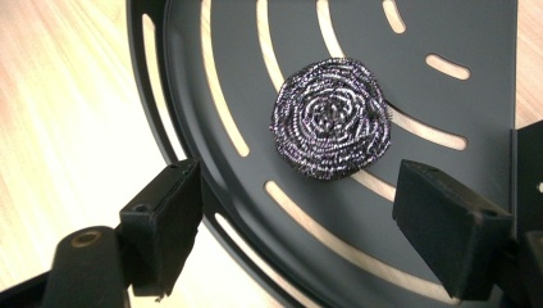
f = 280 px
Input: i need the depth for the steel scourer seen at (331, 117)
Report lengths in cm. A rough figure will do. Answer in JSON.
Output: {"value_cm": 13}
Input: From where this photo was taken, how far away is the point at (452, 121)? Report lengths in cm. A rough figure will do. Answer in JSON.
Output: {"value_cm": 16}
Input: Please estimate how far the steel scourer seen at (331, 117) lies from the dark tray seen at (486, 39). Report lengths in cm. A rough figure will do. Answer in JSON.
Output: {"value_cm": 11}
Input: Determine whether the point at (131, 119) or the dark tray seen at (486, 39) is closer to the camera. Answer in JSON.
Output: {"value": "dark tray seen at (486, 39)"}
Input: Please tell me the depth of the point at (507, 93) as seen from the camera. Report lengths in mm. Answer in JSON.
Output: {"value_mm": 153}
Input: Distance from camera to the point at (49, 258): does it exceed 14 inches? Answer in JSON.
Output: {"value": false}
